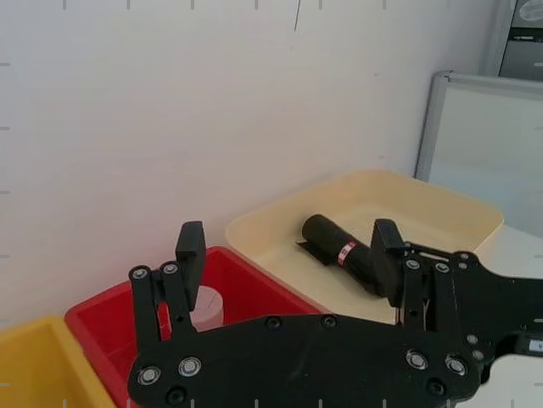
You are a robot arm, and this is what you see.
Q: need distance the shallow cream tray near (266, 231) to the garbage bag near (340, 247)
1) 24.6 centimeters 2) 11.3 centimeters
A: 2
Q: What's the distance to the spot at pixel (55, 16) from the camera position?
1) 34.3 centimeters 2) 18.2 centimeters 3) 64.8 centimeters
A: 1
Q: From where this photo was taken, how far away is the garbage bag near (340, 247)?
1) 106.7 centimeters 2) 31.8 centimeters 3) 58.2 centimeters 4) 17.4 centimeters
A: 3
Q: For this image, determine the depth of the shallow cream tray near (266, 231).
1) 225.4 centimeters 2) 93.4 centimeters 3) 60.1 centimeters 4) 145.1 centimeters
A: 3
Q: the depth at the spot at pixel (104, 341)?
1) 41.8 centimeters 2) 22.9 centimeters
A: 1
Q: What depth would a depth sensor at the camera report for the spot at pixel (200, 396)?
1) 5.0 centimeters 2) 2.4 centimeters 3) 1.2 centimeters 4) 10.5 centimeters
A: 4
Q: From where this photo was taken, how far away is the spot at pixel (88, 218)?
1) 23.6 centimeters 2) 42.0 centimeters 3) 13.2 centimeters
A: 2
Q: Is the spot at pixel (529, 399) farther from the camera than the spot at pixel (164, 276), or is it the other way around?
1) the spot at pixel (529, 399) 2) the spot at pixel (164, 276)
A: 1
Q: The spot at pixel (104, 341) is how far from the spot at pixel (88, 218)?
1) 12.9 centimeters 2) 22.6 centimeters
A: 1
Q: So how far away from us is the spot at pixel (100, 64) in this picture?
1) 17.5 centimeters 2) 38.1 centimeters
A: 2
